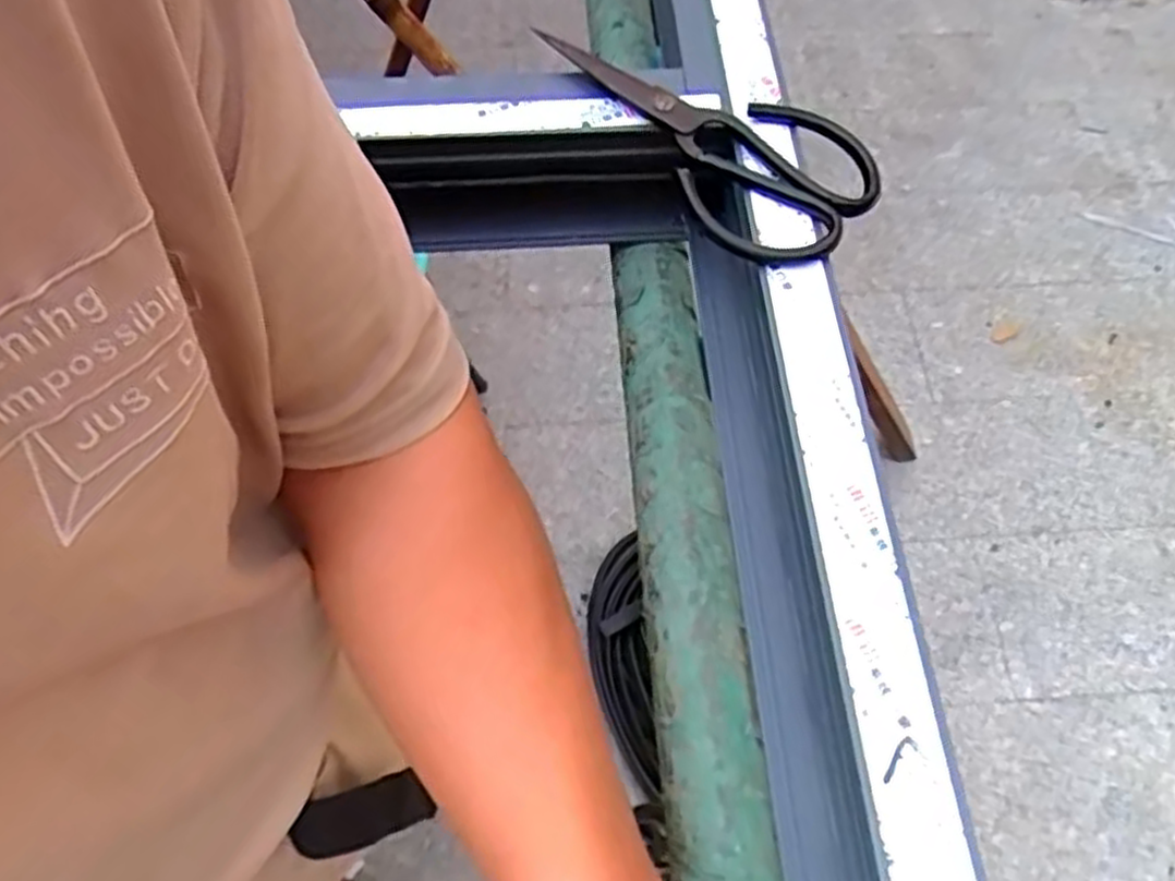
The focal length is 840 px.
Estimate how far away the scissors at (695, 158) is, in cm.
48.0
